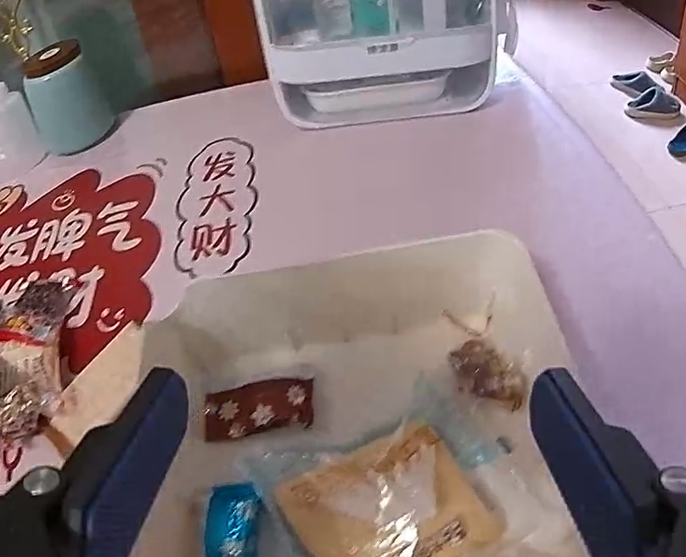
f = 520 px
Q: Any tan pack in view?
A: Yep
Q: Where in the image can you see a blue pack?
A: column 233, row 527
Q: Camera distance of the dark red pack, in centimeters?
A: Around 34.4 centimetres.
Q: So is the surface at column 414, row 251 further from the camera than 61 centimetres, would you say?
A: Nope
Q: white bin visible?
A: Yep
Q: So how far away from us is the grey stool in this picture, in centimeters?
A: I can't find the grey stool in this picture.
